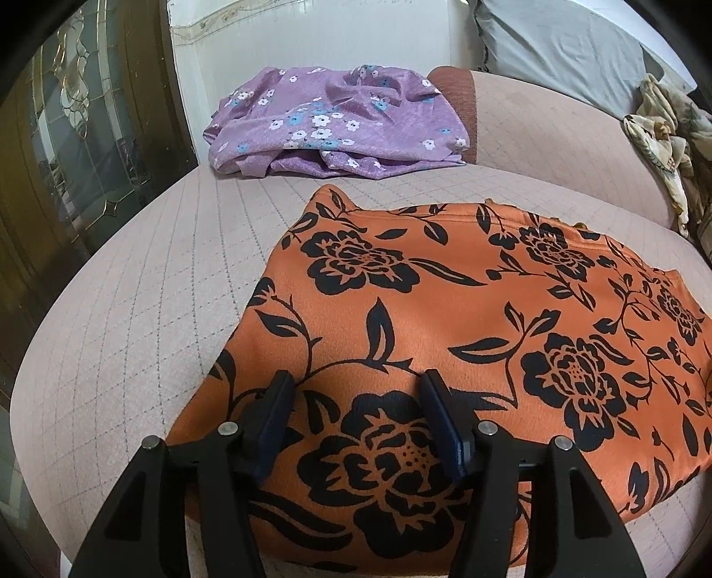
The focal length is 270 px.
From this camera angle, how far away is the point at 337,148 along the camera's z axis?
33.6 cm

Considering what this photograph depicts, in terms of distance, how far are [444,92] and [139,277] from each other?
23.80 inches

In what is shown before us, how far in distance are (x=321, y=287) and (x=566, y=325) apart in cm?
15.2

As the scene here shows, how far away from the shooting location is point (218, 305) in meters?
0.191

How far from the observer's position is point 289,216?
0.282 metres

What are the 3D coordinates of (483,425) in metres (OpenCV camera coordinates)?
(0.042, 0.039, 0.074)

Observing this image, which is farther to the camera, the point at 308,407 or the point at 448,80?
the point at 448,80

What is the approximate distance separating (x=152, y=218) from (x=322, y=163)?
290mm

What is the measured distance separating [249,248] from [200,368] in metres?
0.133

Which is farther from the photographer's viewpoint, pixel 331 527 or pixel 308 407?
pixel 308 407

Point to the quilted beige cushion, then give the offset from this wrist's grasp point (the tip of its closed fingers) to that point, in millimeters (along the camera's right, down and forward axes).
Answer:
(147,289), offset (-202, -49, 83)

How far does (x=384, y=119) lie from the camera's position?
1.222 ft

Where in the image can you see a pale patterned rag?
[668,134]

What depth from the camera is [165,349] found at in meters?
0.161

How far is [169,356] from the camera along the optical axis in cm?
15.7

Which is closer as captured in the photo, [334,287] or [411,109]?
[334,287]

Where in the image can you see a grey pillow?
[556, 49]

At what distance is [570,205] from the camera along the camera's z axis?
1.057ft

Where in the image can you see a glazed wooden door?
[67,134]

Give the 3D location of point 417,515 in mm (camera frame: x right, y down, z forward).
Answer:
(25, 81, 79)

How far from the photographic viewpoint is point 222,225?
0.931 feet
